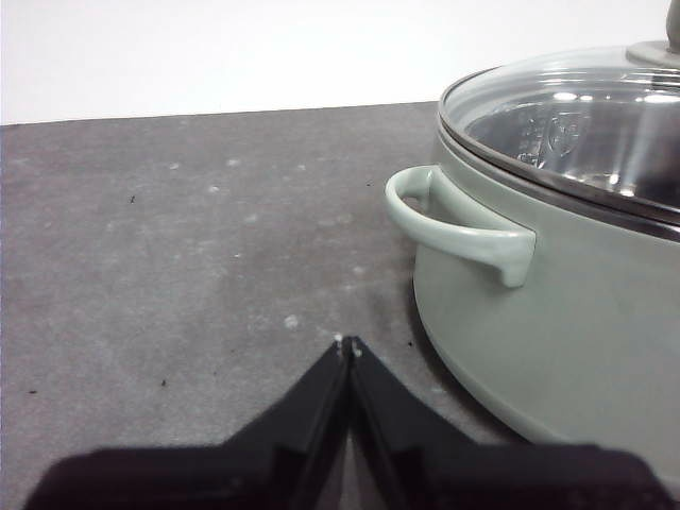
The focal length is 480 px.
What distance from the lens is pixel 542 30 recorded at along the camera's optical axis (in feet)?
2.442

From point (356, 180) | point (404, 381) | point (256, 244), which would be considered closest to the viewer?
point (404, 381)

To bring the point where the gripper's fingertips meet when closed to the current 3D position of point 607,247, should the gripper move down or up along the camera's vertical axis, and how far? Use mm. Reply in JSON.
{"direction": "up", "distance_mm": 29}

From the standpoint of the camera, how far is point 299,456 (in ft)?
0.225

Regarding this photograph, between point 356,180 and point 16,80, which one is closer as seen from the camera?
point 356,180

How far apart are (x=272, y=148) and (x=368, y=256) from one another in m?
0.271

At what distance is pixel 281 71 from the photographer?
0.714m

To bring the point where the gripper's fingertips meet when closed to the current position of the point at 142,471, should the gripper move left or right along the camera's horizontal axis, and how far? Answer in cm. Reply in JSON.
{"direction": "left", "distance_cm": 2.3}

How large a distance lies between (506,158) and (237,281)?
9.52 inches

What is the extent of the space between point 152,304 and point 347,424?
0.858ft

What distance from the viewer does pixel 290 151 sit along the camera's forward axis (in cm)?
58.8

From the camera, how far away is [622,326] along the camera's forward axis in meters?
0.148

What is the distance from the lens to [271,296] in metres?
0.344

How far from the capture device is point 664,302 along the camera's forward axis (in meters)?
0.137

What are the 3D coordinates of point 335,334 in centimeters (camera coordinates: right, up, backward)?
(-0.8, -5.1, -31.1)

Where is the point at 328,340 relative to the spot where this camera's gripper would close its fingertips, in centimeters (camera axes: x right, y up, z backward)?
(-1.2, -2.7, -17.3)

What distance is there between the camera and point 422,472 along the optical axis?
0.053 metres

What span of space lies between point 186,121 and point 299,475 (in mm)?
693

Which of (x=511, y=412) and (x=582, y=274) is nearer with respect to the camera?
(x=582, y=274)

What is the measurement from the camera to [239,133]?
64.4 centimetres

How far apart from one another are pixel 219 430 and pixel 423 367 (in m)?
0.119

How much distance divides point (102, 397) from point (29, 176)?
37.2 cm

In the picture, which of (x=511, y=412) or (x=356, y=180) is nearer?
(x=511, y=412)

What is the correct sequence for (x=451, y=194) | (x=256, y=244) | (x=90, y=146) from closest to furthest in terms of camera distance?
(x=451, y=194), (x=256, y=244), (x=90, y=146)

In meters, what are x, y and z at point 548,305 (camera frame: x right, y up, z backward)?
(0.067, -0.017, -0.163)

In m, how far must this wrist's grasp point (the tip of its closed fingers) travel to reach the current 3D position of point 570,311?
0.077

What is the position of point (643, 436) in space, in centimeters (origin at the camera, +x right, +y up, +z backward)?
(9.8, -6.0, -16.0)
